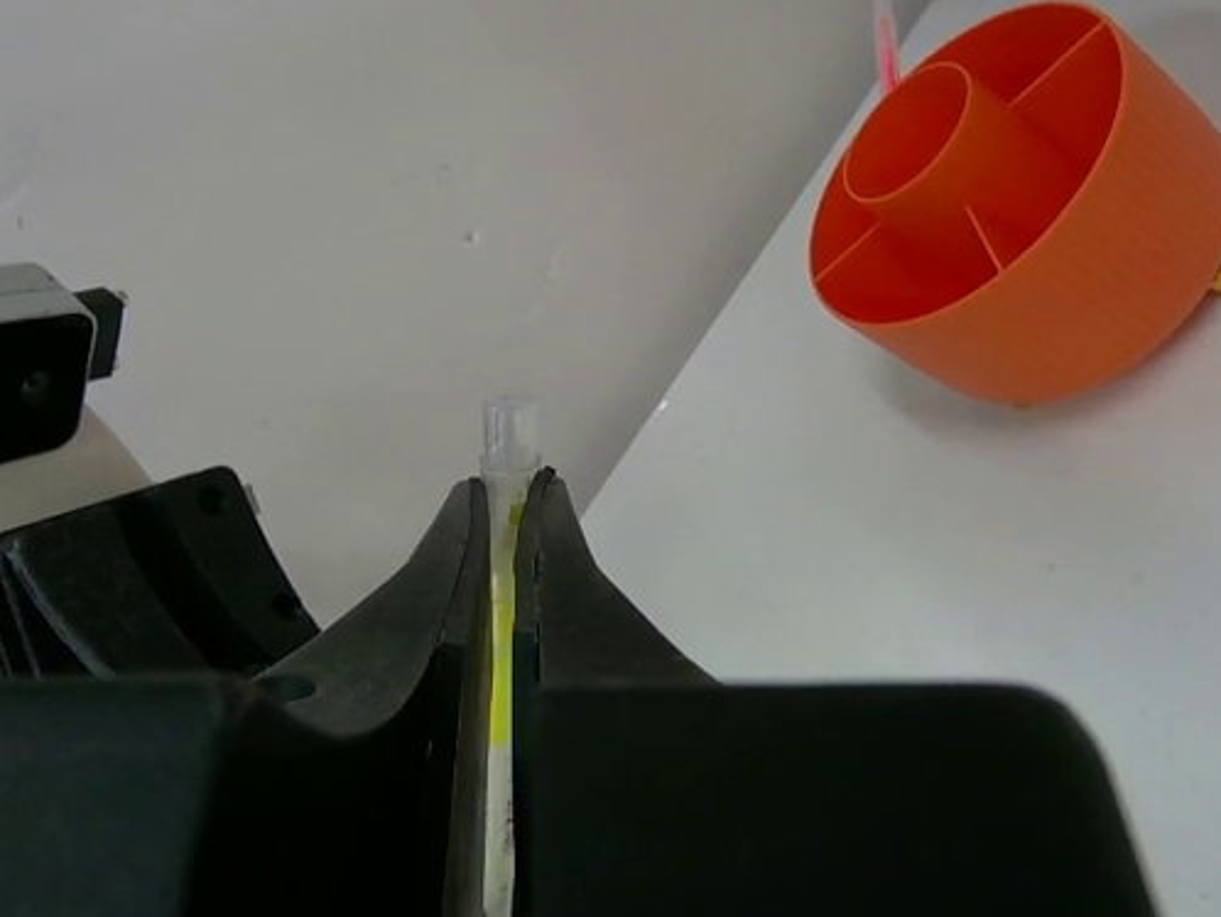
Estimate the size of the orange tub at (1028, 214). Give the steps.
Real span: about 13.9 cm
Edges: (895, 90), (1155, 350)
Apparent span = sqrt((1155 - 895)^2 + (350 - 90)^2) = 368 px
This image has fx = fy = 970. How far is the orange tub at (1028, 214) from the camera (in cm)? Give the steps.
Depth = focal length * real span / apparent span = 970 * 13.9 / 368 = 36.6 cm
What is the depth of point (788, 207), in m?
0.692
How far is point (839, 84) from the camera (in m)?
0.667
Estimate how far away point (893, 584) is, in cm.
43.5
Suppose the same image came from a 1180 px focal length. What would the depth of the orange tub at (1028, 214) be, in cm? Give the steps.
Depth = focal length * real span / apparent span = 1180 * 13.9 / 368 = 44.6 cm
